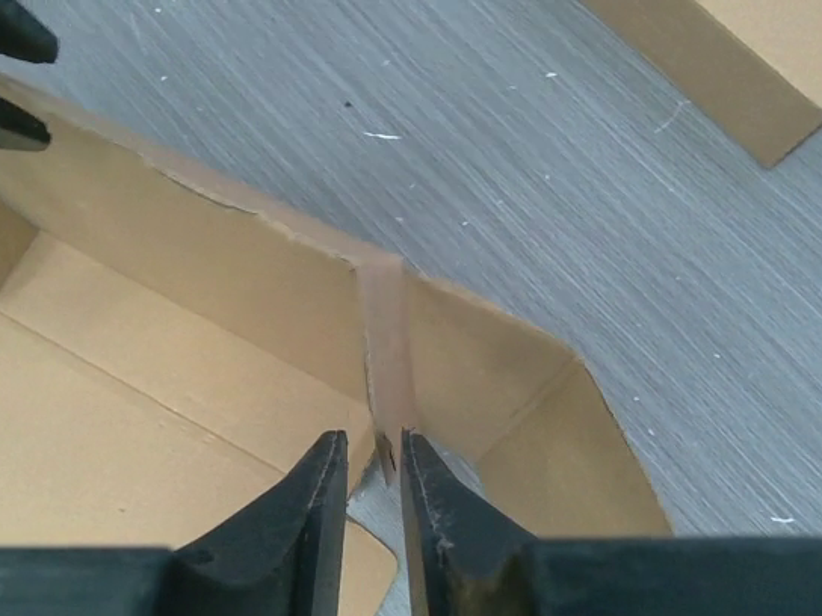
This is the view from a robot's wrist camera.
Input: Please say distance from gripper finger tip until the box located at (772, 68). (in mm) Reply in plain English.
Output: That's about 344 mm.
